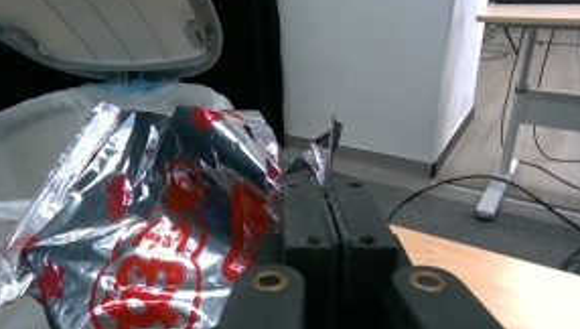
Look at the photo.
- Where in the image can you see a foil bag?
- x=147, y=246
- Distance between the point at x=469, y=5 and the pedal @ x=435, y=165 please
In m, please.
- No pedal in view, so I can't say.
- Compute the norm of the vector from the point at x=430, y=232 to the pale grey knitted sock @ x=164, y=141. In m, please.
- I don't see a pale grey knitted sock.
